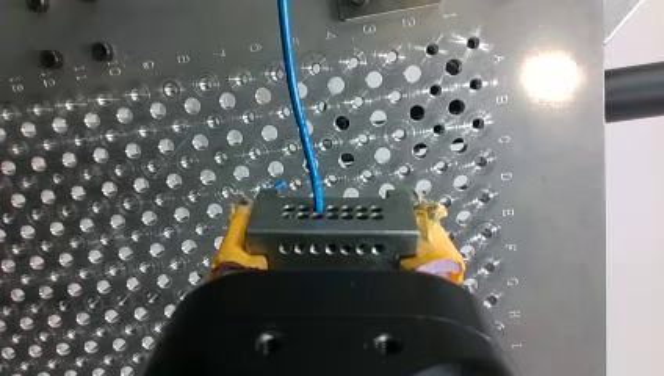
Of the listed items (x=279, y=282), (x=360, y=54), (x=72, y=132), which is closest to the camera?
(x=279, y=282)

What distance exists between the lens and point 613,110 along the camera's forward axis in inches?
10.84

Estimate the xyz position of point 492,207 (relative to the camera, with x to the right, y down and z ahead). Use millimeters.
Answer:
(93, 4, 276)

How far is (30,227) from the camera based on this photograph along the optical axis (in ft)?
0.95

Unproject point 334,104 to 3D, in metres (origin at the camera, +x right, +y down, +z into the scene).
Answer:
(0.000, -0.053, 0.258)

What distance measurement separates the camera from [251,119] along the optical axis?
0.27 m

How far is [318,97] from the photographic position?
0.846ft

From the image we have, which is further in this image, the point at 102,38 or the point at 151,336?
the point at 151,336

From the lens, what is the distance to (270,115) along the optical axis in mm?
262

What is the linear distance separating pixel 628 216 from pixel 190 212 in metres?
0.27

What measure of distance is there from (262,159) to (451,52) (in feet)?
0.39

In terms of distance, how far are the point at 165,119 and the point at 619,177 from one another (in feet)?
0.89

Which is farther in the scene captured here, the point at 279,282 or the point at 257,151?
the point at 257,151

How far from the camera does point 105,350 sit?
30.2 centimetres

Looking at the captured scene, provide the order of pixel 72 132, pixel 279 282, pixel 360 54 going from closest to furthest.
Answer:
pixel 279 282, pixel 360 54, pixel 72 132

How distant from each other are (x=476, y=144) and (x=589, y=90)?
0.210 ft

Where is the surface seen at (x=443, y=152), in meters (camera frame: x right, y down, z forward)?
(0.062, -0.027, 0.268)

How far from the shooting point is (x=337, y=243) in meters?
0.12

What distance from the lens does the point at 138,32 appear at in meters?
0.26

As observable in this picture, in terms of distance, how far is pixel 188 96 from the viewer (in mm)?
263

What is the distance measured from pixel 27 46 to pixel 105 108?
2.17 inches

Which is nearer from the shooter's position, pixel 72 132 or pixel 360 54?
pixel 360 54

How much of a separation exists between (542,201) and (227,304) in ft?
0.77
